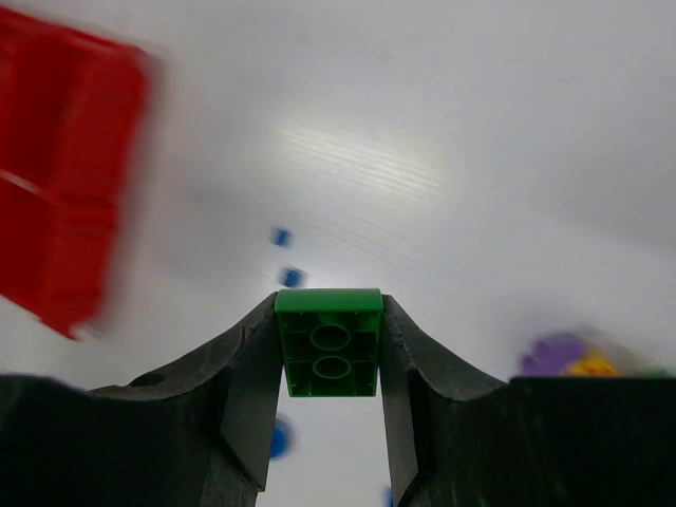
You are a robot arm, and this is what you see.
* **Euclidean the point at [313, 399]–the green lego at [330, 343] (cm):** 30.6
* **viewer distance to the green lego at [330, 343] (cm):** 13.4
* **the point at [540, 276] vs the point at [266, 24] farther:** point at [266, 24]
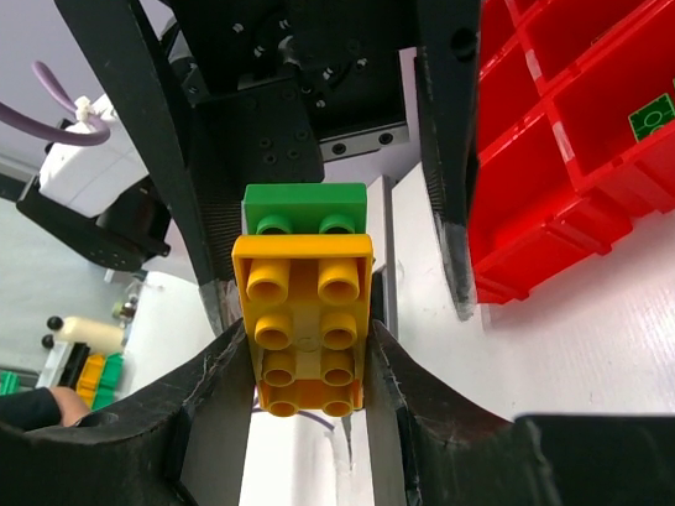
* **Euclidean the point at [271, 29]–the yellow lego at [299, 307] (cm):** 10.5
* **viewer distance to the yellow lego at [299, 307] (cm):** 11.9
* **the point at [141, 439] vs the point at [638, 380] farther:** point at [638, 380]
